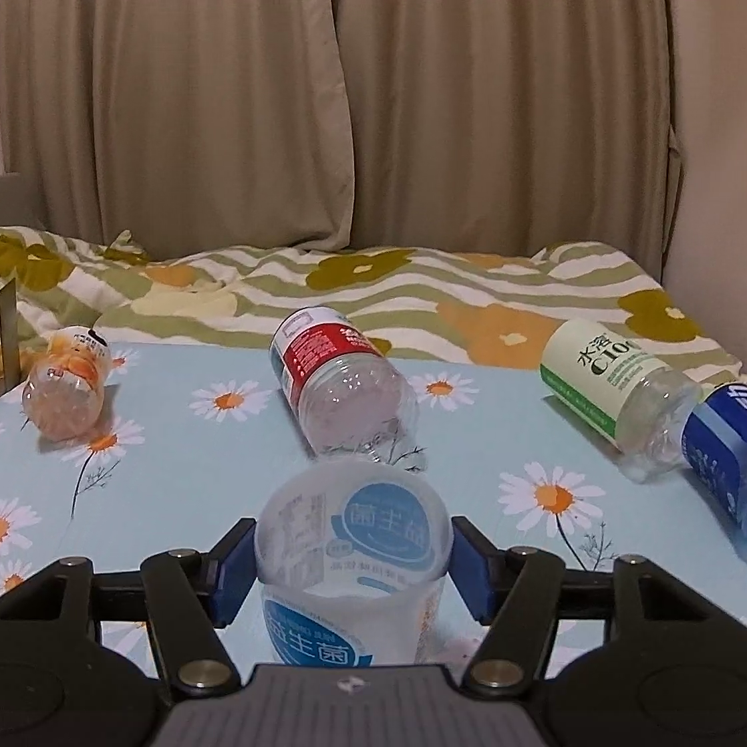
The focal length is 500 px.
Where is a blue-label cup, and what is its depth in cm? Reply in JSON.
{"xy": [332, 605], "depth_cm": 10.8}
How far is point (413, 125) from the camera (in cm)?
124.7
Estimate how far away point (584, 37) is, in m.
1.015
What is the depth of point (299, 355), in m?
0.292
